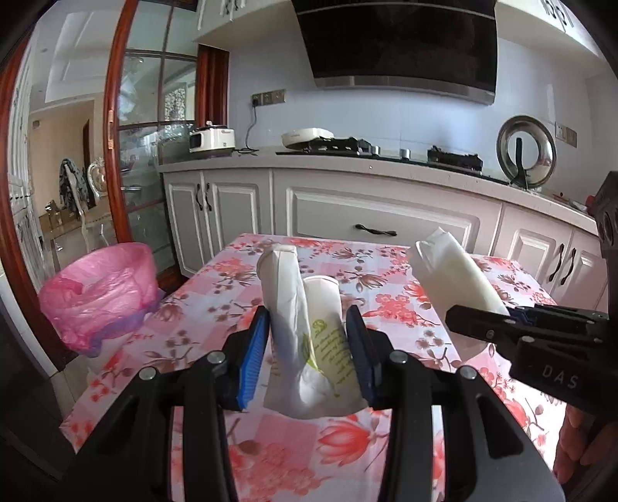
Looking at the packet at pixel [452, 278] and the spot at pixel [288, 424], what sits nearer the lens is the packet at pixel [452, 278].
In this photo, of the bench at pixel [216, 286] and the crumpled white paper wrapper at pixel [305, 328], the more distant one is the bench.
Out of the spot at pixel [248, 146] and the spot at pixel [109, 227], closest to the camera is the spot at pixel [109, 227].
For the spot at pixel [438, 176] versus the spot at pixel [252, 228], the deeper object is the spot at pixel [252, 228].
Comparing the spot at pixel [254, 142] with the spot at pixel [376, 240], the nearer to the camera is the spot at pixel [376, 240].
